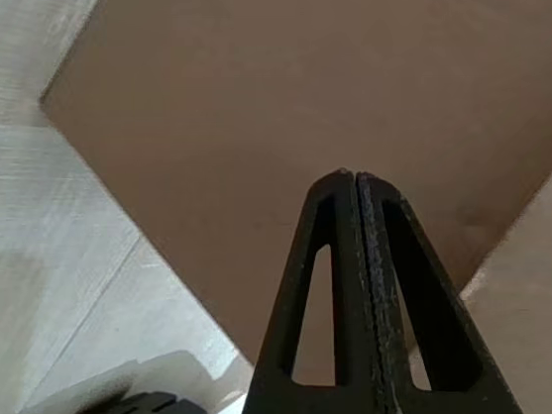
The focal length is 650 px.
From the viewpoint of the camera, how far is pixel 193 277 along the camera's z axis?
0.529 ft

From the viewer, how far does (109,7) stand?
180 millimetres

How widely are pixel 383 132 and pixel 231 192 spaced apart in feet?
0.135

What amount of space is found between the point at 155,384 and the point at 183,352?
30 millimetres

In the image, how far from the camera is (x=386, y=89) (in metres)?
0.137

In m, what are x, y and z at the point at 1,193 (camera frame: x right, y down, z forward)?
(-0.090, -0.004, 0.213)

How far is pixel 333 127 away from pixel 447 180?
0.030 meters

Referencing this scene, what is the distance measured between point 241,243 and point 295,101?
3.6 centimetres

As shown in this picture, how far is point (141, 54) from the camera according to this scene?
0.173 m

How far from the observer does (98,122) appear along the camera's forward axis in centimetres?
18.1

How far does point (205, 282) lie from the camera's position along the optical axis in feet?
0.523

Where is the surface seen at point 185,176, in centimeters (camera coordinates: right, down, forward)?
(-2.3, -0.8, 16.5)

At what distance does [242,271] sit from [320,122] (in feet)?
0.131

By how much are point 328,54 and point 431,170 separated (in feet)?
0.118

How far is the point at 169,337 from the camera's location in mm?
396

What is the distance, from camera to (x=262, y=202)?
0.152 metres

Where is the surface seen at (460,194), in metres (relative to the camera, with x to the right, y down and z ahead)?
(0.036, -0.002, 0.125)

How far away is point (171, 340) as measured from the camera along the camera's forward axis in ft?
1.314
